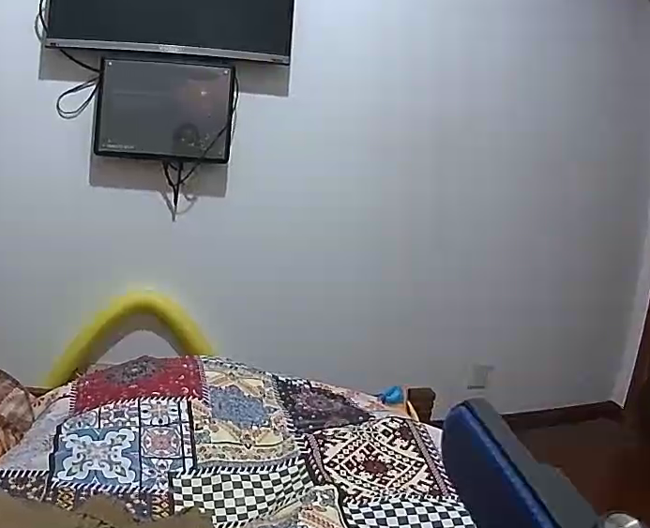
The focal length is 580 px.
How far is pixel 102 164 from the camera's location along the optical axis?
1.576m

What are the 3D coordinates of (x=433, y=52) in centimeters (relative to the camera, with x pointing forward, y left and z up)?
(181.7, -38.5, 69.1)

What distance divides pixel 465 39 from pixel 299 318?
3.611 ft

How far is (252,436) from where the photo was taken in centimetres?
88.5

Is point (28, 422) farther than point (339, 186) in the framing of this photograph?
No

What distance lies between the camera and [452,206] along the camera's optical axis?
195.0 centimetres

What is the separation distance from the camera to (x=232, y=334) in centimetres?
180.6

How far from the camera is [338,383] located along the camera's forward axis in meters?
1.961

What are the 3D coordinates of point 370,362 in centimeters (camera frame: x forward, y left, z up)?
(198.3, -16.2, -33.9)

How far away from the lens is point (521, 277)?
2105mm

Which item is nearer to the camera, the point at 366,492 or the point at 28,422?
the point at 366,492

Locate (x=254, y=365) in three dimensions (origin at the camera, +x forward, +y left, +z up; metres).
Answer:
(1.851, 0.223, -0.330)

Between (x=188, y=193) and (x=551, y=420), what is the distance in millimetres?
1768

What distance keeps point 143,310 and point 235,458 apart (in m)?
0.953

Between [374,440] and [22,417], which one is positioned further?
[22,417]

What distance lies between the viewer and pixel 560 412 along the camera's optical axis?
2.313 m

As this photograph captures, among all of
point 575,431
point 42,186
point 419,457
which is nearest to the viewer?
point 419,457

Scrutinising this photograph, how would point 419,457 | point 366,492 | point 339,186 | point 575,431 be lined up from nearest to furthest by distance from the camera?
point 366,492 < point 419,457 < point 339,186 < point 575,431

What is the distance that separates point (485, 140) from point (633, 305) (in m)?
1.103

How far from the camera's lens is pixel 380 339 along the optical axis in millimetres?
1975

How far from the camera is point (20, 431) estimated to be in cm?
99.6

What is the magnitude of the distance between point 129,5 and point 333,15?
0.630 metres

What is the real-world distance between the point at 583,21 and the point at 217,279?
172.2 cm
